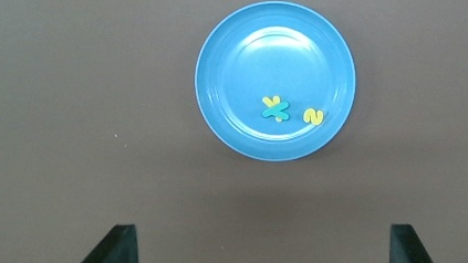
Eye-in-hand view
Distance from the fingertips to the blue plate @ (274, 70): 38.6 cm.
